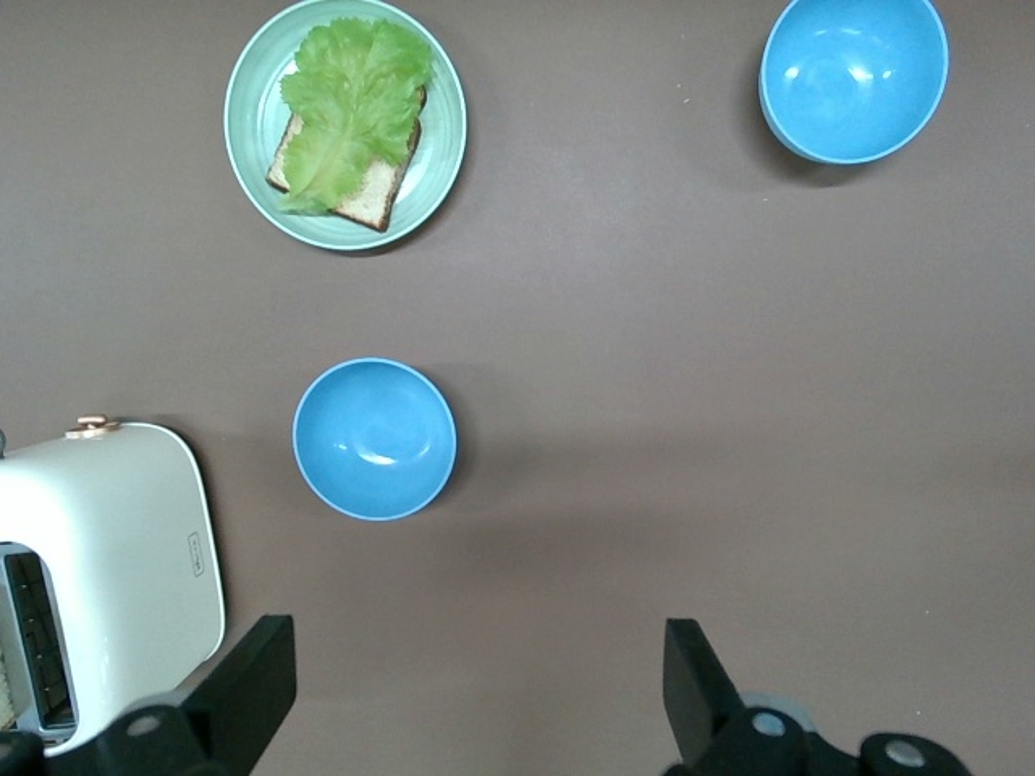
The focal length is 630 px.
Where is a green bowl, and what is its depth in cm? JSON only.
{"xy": [256, 113], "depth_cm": 52.2}
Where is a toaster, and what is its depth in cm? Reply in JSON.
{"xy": [114, 613], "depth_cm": 43.5}
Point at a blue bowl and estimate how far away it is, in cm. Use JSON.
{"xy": [853, 76], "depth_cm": 50.0}
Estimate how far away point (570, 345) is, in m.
0.546
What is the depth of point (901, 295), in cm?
52.7
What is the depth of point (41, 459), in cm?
44.2
